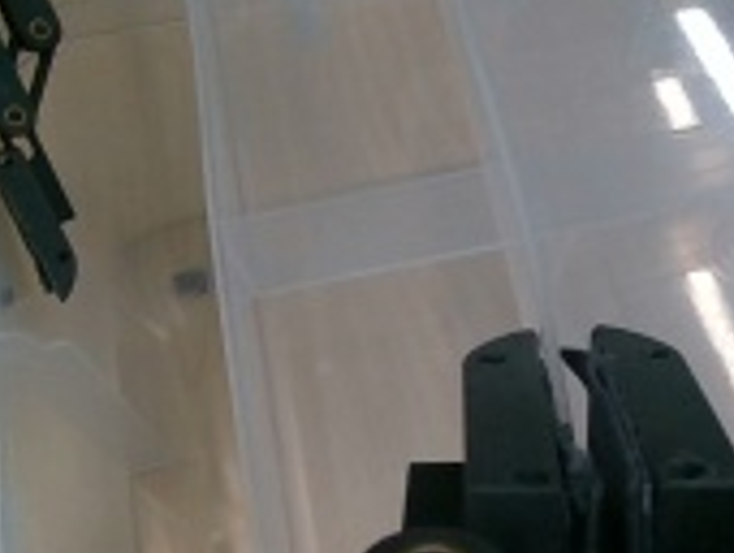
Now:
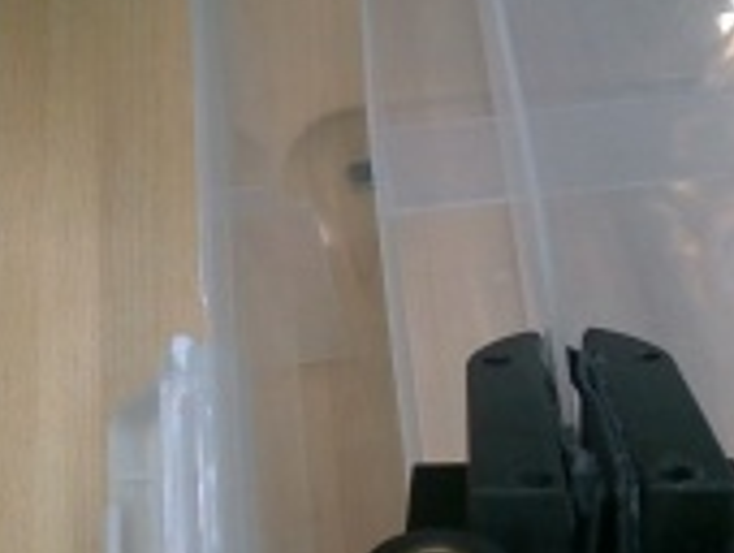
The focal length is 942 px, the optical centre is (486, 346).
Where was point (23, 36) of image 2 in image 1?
out of view
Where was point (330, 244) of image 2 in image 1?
[156, 350]
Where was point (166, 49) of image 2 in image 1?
out of view
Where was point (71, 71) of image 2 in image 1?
out of view
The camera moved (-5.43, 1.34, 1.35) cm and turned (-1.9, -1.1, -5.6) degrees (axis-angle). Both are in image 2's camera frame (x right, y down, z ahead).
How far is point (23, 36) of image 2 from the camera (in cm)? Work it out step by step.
Match in image 1: out of view, so can't triangulate
Depth ≈ 33.3 cm
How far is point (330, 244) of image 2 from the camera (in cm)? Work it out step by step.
Match in image 1: (156, 350)
Lens distortion: small
Without the rotation = (156, 350) rotated by (1.9, 1.1, 5.6) degrees = (179, 288)
Shift in x = 179 − 330 = -151 px
Pixels from centre = 179 − 486 = -307 px
Depth = (focal length × move right − pixels from centre × move ahead) ÷ shift = (942 × (-5.43) − (-307) × 1.35) ÷ (-151) = (-5115.06 − (-414.45)) ÷ (-151) = -4700.61 ÷ (-151) = 31.1 cm
